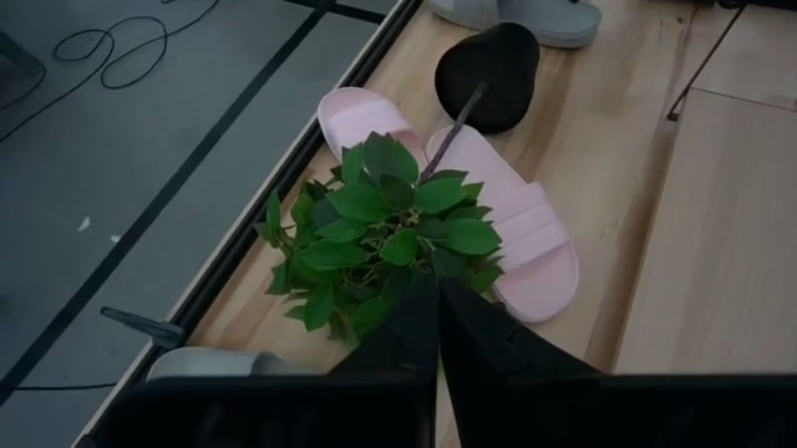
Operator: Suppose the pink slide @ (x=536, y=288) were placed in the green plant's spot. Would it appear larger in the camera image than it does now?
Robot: Yes
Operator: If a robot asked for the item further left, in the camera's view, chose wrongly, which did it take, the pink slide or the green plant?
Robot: The pink slide
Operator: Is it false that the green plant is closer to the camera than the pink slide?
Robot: No
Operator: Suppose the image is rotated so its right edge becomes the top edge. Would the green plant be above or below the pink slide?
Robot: Below
